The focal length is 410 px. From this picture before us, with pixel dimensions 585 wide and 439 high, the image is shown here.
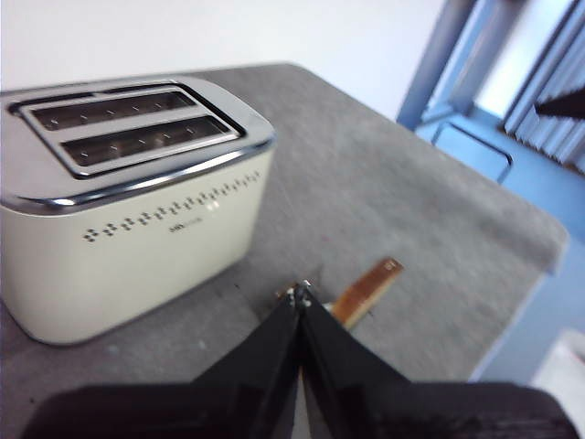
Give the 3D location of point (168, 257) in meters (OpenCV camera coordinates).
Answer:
(-0.118, 0.034, 0.375)

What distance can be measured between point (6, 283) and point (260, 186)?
0.758 feet

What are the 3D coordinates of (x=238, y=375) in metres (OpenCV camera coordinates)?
(-0.012, 0.030, 0.081)

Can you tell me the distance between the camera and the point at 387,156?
83.3 cm

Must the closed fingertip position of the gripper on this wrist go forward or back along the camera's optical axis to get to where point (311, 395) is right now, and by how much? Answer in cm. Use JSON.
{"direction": "back", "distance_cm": 3.1}

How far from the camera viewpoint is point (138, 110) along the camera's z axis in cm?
41.1

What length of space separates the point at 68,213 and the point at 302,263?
31.4cm

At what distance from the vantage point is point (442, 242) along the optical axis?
654 millimetres

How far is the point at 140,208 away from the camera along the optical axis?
0.312 meters

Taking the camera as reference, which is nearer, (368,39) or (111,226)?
(111,226)

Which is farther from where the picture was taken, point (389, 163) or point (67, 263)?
point (389, 163)

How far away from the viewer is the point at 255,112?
432 mm

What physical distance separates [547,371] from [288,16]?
0.917 m

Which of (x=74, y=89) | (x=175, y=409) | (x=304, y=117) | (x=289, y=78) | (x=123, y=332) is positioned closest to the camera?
(x=175, y=409)

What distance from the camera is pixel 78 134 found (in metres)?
0.326

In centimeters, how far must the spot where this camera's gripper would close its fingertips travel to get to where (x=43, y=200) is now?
21.6

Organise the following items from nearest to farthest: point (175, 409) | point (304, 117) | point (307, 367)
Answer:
point (175, 409) < point (307, 367) < point (304, 117)

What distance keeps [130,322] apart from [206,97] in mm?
240

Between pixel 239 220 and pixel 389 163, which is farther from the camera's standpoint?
pixel 389 163

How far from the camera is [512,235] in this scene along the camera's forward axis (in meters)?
0.720

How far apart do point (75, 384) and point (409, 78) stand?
162.3 centimetres

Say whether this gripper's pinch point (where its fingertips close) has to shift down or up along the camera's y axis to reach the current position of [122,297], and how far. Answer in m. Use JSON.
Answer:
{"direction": "down", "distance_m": 0.041}

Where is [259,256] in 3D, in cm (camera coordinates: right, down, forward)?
(-5.2, 4.7, 53.1)

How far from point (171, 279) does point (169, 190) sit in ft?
0.370

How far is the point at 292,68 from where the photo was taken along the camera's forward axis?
42.58 inches

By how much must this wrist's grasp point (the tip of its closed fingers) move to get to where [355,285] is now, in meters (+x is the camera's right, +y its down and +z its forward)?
(0.047, 0.029, 0.217)

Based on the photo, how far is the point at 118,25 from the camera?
747 mm
